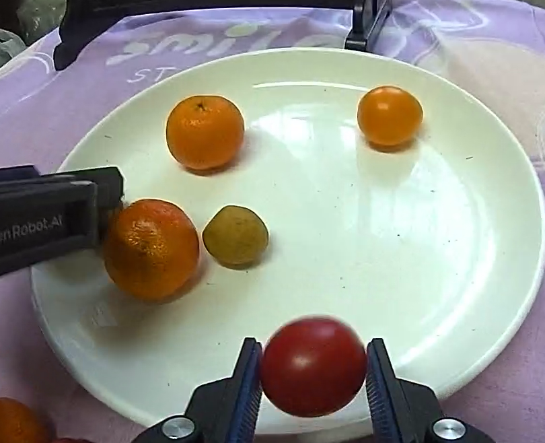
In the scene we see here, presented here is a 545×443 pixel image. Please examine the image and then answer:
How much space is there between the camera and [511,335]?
12.1 centimetres

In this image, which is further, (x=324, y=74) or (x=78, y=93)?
(x=78, y=93)

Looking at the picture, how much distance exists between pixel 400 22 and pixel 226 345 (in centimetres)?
34.5

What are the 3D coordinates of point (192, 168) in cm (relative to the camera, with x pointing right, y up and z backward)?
(-4.8, 3.2, -24.4)

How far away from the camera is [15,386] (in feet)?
0.557

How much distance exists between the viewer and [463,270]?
170 millimetres

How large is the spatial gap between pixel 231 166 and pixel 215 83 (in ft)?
0.243

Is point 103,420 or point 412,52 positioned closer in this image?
point 103,420

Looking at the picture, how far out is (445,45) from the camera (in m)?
0.306

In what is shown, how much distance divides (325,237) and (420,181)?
64mm

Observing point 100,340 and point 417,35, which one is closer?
point 100,340

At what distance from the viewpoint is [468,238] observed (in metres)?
0.182

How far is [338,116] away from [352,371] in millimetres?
189

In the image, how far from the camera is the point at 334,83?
0.266 metres

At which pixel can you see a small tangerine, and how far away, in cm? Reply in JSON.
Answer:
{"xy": [389, 116], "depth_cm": 21.9}

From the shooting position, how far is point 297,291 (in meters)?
0.180

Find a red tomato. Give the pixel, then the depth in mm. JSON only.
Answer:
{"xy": [313, 366], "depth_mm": 101}

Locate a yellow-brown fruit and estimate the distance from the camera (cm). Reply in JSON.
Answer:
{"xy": [236, 235], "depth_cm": 18.1}

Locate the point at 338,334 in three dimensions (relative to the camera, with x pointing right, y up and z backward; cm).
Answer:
(1.7, -3.0, -10.7)

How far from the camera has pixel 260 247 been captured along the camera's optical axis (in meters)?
0.184

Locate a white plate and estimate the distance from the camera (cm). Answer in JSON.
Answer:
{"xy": [447, 258], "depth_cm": 17.8}
